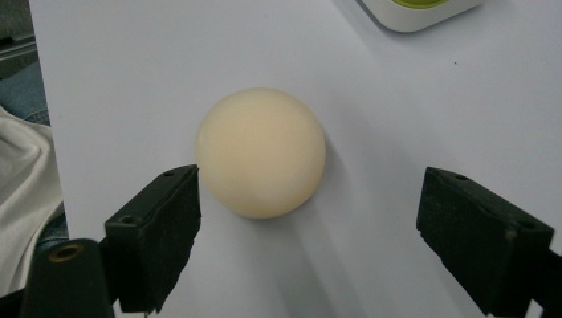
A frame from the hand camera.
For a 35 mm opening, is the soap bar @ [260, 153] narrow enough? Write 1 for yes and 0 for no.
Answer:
0
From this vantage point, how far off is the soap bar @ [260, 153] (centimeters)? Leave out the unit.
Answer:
13.0
